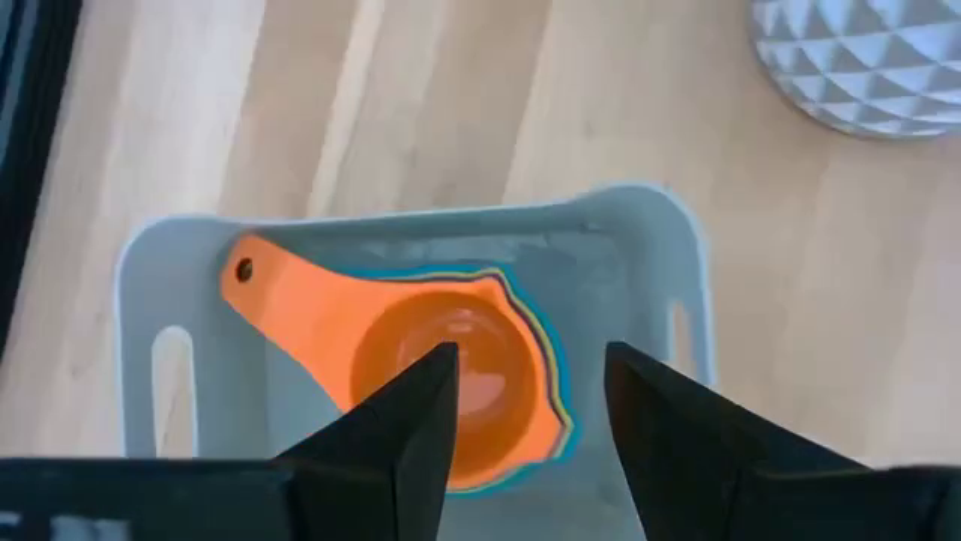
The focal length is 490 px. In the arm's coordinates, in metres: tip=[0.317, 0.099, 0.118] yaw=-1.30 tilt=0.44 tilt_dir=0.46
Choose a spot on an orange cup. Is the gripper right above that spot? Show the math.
Orange cup: at (488, 376)
Going straight down, the gripper lands at: (529, 345)
Gap right in the picture ~ -0.014 m
Gap up in the picture ~ -0.012 m
Picture right, in the arm's axes = (cos(yaw), sin(yaw)) = (cos(-1.30), sin(-1.30)) = (0.267, -0.964)
Picture up, in the arm's axes = (-sin(yaw), cos(yaw)) = (0.964, 0.267)
Move = gap right * picture right + gap up * picture up = -0.014 * (0.267, -0.964) + (-0.012) * (0.964, 0.267) = (-0.015, 0.010) m
Target = tip + move = (0.317, 0.099) + (-0.015, 0.010) = (0.302, 0.109) m
Distance to move = sqrt((-0.015)**2 + 0.010**2) = 0.018 m
Lined up (within 0.02 m)? 0.018 < 0.02, so yes
